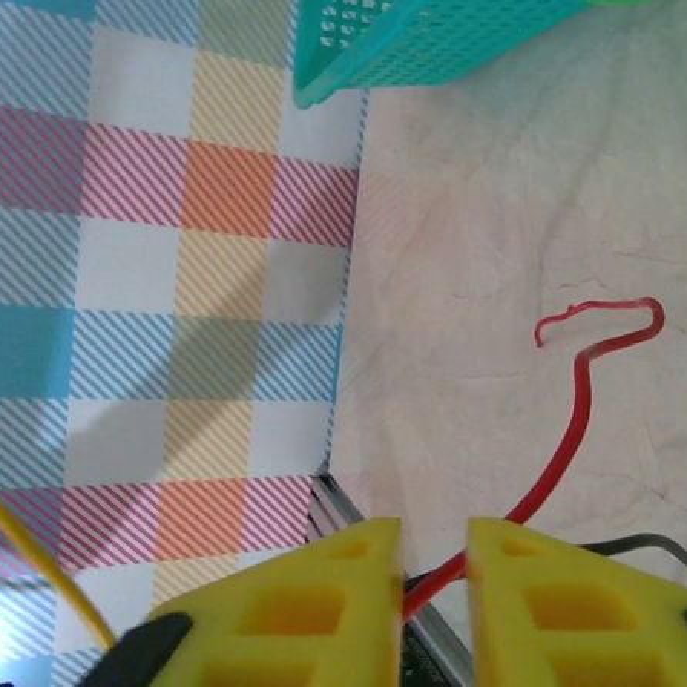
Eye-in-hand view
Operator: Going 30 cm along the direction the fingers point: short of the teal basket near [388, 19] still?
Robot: no
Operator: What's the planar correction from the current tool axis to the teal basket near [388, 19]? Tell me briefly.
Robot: Shift 0.7 in to the left and 3.0 in up.
